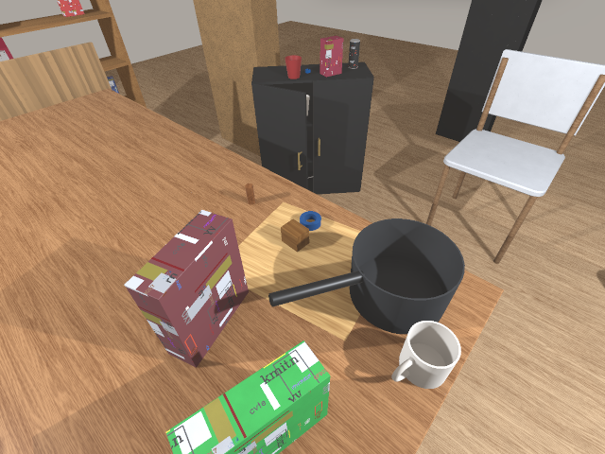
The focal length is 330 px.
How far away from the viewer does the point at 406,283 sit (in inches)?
27.36

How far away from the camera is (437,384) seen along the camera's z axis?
533 mm

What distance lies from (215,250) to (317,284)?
0.175 m

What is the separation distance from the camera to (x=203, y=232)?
529 millimetres

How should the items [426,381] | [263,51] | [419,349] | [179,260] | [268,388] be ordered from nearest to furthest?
[268,388], [179,260], [426,381], [419,349], [263,51]

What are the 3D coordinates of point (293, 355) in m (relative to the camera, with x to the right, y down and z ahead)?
(-0.012, 0.171, 0.439)

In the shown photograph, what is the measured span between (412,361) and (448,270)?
0.221 m

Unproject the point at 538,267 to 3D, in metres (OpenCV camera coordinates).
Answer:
(1.191, 0.203, 1.661)

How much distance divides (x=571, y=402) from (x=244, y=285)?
1.329 m

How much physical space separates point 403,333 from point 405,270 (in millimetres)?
155

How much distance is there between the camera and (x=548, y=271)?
163.7cm

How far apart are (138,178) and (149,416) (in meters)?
0.718

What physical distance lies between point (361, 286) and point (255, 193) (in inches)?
18.56

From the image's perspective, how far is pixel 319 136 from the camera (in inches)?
73.27

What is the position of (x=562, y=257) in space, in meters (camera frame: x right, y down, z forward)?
(1.347, 0.159, 1.702)

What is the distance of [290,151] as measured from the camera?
1795 mm

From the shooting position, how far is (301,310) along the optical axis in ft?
2.156

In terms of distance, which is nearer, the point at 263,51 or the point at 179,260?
the point at 179,260

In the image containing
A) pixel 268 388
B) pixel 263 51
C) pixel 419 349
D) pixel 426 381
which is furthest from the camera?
pixel 263 51

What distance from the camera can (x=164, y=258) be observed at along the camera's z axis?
0.489 meters

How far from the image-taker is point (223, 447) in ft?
1.192

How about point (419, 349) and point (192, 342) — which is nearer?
point (192, 342)
